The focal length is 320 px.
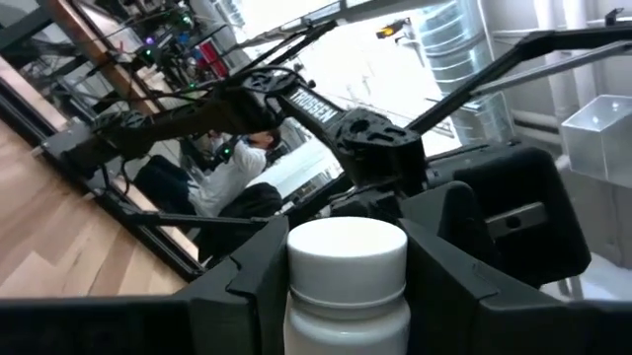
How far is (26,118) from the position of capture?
1.809ft

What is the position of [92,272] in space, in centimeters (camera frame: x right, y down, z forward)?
(-34.2, 14.0, 48.1)

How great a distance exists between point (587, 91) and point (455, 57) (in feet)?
2.91

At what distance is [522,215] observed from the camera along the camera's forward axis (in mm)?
143

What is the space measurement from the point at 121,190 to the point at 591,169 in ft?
8.01

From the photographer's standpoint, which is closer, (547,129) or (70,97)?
(70,97)

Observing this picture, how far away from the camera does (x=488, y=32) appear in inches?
96.43

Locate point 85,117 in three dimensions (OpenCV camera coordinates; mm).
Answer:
(-1648, -443, 2245)

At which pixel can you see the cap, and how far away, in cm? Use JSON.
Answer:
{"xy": [348, 261], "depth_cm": 8.1}

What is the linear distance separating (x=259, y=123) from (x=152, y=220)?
0.36 m

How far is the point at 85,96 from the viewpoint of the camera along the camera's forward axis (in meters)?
2.55

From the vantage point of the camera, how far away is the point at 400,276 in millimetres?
87

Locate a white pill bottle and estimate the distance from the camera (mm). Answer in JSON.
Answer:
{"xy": [346, 281], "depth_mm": 82}

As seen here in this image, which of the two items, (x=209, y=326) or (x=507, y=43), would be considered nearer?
(x=209, y=326)

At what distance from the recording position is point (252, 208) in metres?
2.26

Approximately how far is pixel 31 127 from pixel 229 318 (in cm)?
69.7

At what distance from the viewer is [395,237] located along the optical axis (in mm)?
92

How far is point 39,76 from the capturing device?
214.9 centimetres

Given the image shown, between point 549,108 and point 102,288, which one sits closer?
point 102,288
